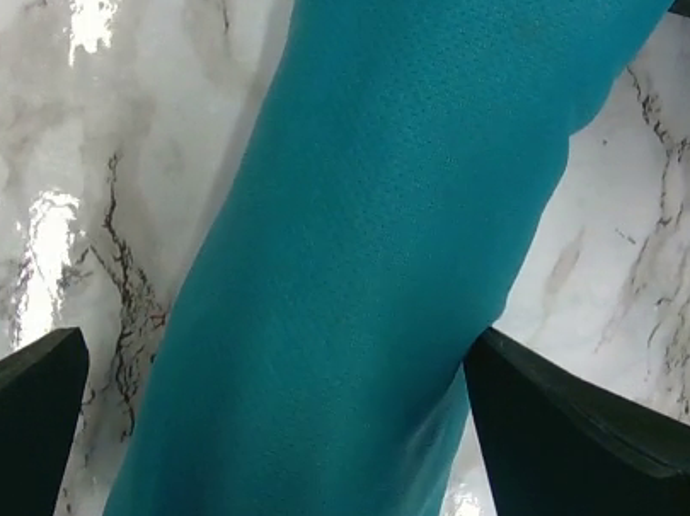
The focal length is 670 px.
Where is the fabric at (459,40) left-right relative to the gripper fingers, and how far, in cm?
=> Estimate: 3.5 cm right.
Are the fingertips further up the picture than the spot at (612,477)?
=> Yes.
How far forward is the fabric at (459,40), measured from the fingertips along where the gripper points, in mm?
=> Approx. 25 mm.
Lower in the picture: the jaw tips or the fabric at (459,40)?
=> In the picture, the jaw tips appear lower than the fabric at (459,40).
